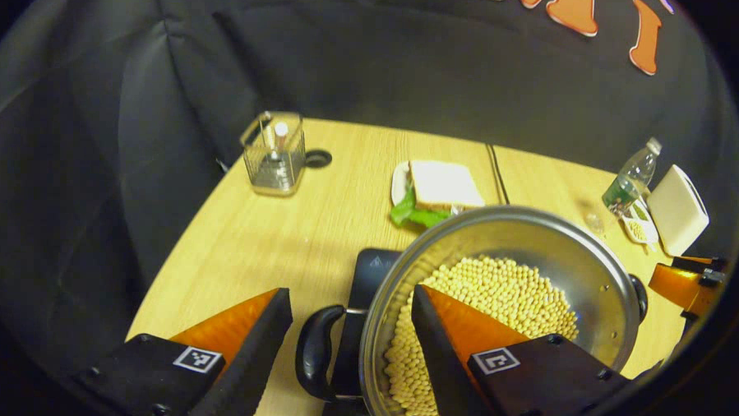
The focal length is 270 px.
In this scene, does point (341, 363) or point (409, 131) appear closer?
point (341, 363)

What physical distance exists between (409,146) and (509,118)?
0.24 metres

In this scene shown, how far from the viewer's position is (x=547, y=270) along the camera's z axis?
0.23 meters

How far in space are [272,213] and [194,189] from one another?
0.38m

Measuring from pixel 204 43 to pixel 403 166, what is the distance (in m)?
0.53

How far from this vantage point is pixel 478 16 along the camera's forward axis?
0.31 m

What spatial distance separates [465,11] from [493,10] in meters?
0.06

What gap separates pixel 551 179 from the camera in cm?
46.8

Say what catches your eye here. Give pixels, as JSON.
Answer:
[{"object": "black induction cooktop", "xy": [376, 269]}, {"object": "steel pot", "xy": [521, 238]}]

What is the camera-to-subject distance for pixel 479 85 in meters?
0.42

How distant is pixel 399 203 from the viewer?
0.35m

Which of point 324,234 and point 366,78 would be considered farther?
point 366,78

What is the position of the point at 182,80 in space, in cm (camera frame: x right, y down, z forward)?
(-44.0, -33.2, 42.3)

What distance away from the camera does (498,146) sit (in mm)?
514

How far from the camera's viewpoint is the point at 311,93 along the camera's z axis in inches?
18.67

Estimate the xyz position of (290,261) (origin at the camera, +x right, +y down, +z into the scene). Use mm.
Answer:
(-89, 72, 284)

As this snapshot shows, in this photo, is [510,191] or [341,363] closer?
[341,363]

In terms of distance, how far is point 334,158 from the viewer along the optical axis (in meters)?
0.43
